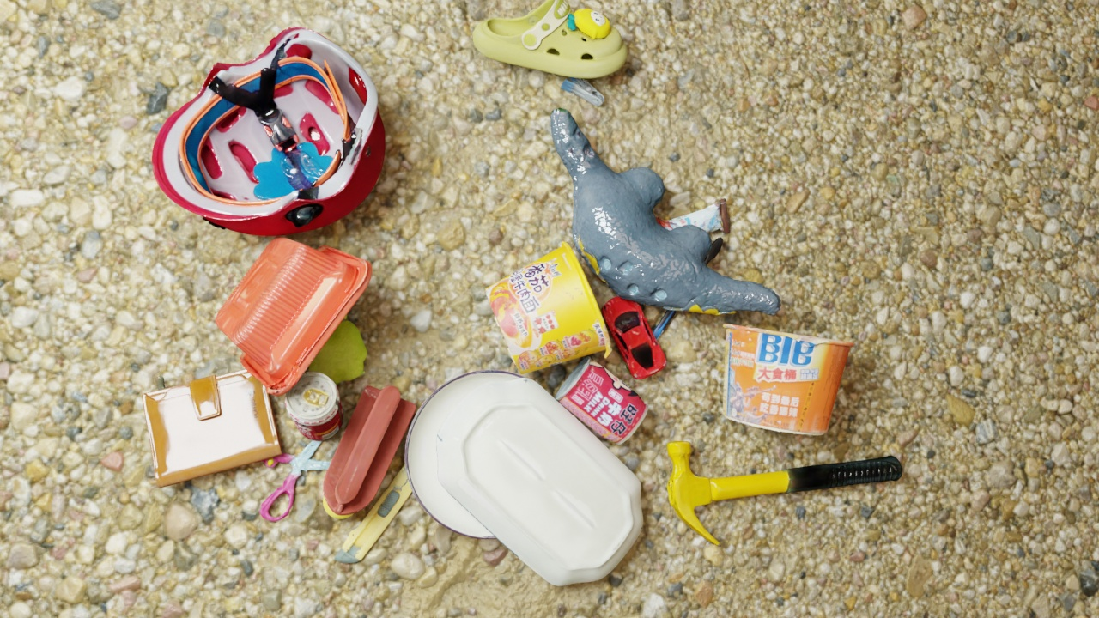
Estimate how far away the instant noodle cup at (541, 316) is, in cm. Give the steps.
Edges: (563, 242), (607, 356)
Real span ≈ 14.0 cm
Apparent span = sqrt((607 - 563)^2 + (356 - 242)^2) = 122 px
Focal length ≈ 790 px
Depth = focal length * real span / apparent span = 790 * 14.0 / 122 = 90.7 cm
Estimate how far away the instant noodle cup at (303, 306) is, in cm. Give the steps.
Edges: (366, 260), (269, 393)
Real span ≈ 17.3 cm
Apparent span = sqrt((366 - 269)^2 + (393 - 260)^2) = 165 px
Depth = focal length * real span / apparent span = 790 * 17.3 / 165 = 82.8 cm
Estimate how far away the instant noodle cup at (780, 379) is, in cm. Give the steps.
Edges: (723, 327), (852, 346)
Real span ≈ 15.4 cm
Apparent span = sqrt((852 - 723)^2 + (346 - 327)^2) = 130 px
Depth = focal length * real span / apparent span = 790 * 15.4 / 130 = 93.6 cm
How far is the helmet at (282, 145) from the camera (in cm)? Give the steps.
Edges: (152, 149), (385, 149)
Real span ≈ 25.5 cm
Apparent span = 385 - 152 = 233 px
Depth = focal length * real span / apparent span = 790 * 25.5 / 233 = 86.5 cm
